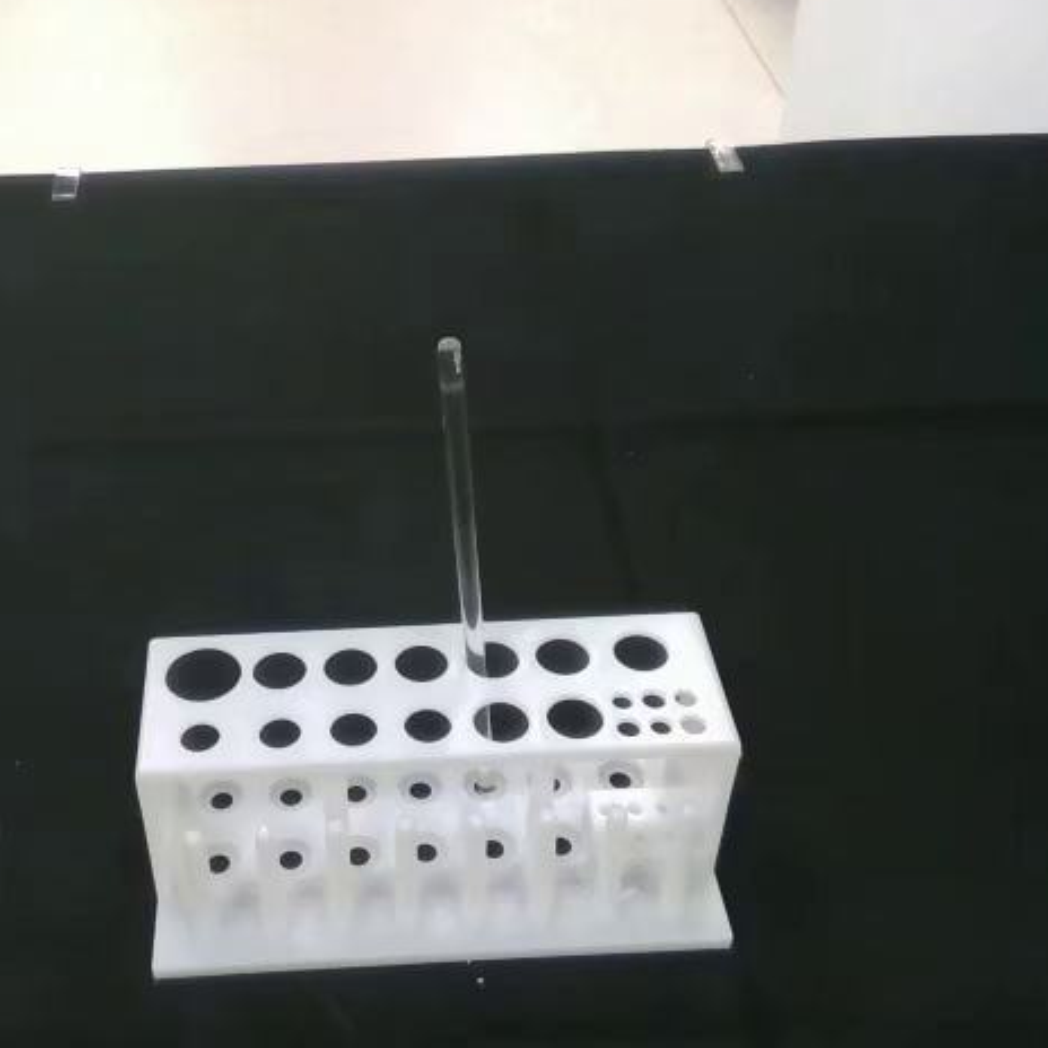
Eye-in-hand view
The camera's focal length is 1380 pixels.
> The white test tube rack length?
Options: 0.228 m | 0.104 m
0.228 m
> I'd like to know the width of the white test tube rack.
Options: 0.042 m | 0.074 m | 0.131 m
0.131 m
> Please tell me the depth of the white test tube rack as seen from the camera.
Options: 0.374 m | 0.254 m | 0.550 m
0.550 m
